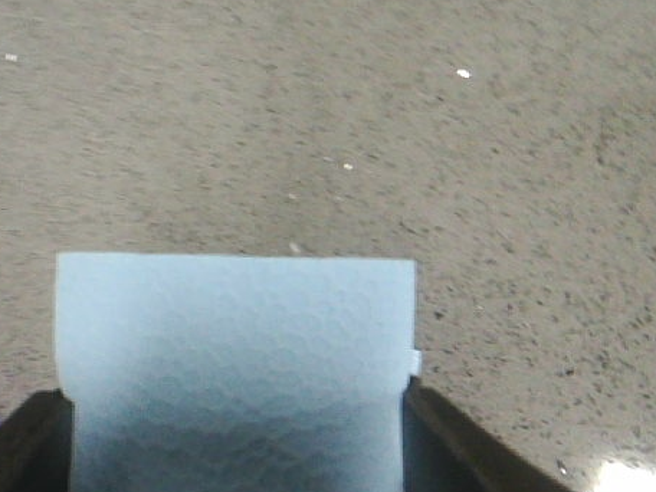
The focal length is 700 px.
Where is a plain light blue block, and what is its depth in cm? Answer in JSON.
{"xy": [236, 384], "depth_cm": 11.1}
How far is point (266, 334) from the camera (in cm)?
11.2
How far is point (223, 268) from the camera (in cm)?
11.3
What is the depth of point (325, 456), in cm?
11.0
